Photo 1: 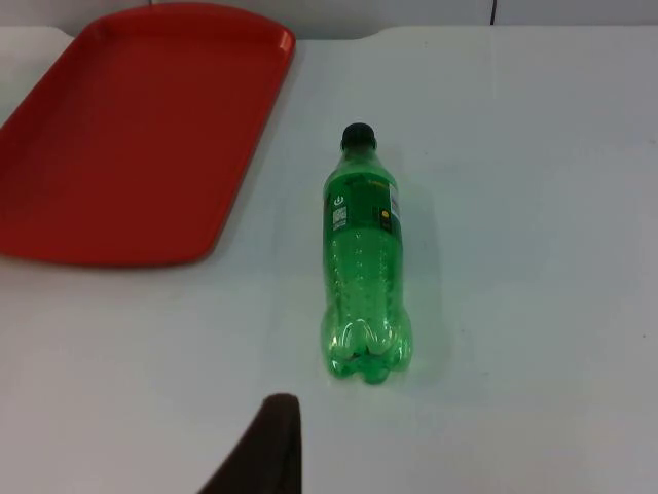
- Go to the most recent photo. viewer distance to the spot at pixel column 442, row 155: 58.2 cm
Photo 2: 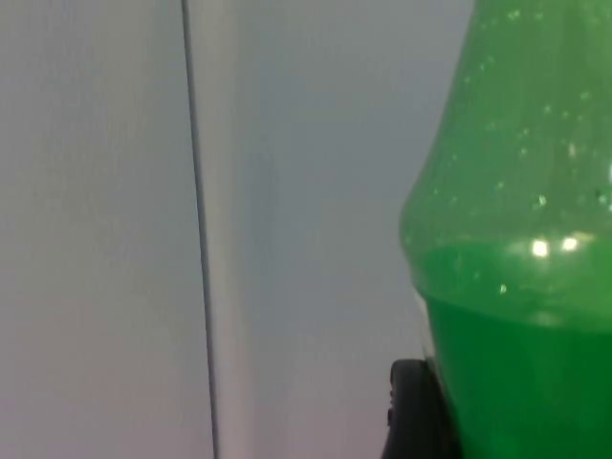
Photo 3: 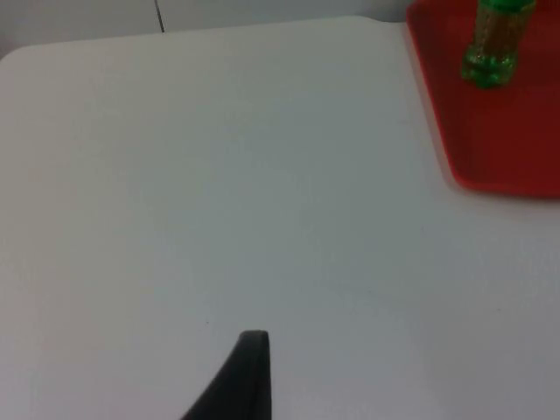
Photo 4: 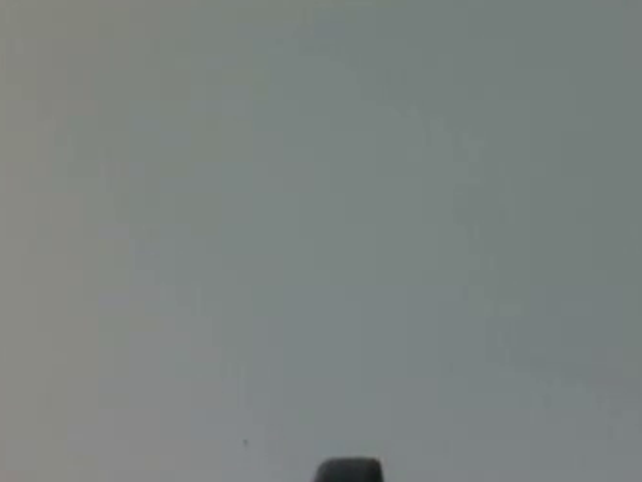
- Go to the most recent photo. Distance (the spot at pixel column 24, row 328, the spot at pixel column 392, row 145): 17.6 cm
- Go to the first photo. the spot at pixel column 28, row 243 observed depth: 53.4 cm
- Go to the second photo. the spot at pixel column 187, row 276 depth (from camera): 22.8 cm
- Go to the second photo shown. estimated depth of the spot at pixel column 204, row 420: 23.9 cm
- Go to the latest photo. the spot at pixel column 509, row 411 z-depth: 44.4 cm
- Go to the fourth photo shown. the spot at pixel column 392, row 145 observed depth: 53.6 cm
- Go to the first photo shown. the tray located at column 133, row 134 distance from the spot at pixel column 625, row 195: 46.1 cm
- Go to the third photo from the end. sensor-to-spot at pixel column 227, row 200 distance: 23.1 cm
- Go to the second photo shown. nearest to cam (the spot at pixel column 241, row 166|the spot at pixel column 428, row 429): The spot at pixel column 428, row 429
